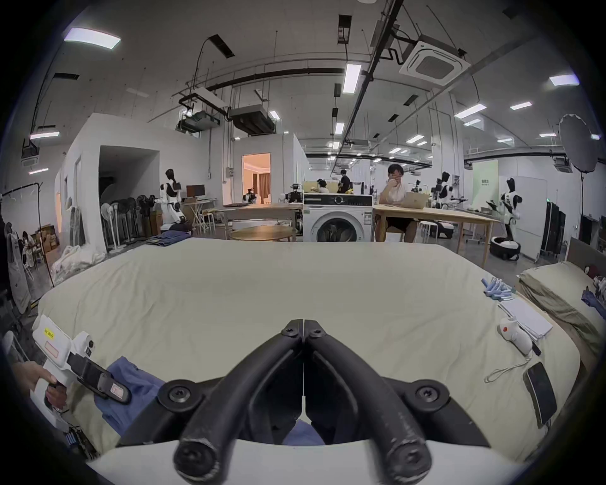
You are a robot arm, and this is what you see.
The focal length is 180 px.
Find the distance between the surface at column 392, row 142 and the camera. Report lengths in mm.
7127
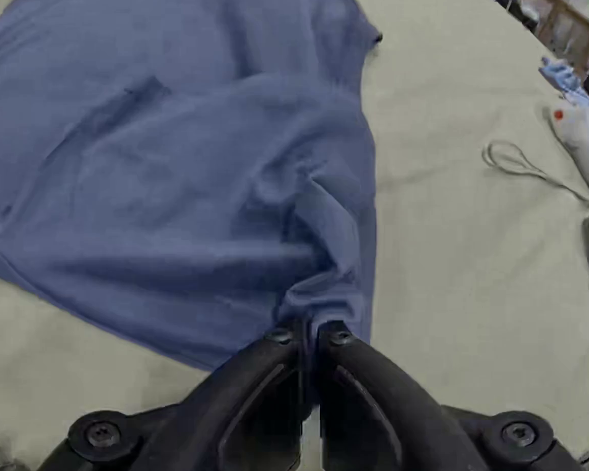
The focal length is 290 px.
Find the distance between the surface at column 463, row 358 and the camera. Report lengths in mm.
117
